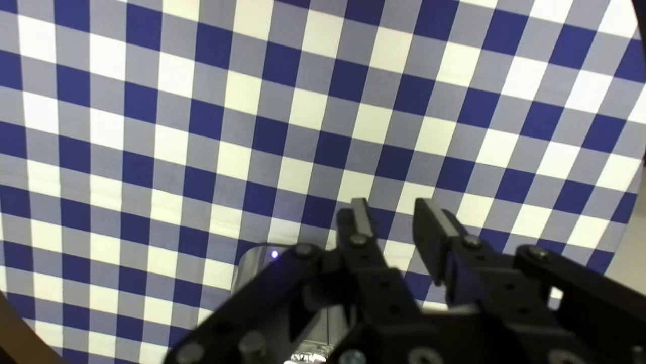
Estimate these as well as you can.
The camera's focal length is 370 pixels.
- How far does the camera sit from the checked tablecloth seen at (177, 131)? Answer in metres. Tell me briefly.
- The z-distance from the camera to the checked tablecloth seen at (177, 131) is 0.460 metres.
- Is it the case that the spot at pixel (471, 244) lies farther from the camera than the spot at pixel (193, 273)? Answer yes or no.
- no
- depth of the spot at pixel (202, 69)
Answer in metres. Tell me briefly.
- Measured from the camera, the spot at pixel (202, 69) is 0.433 metres away.
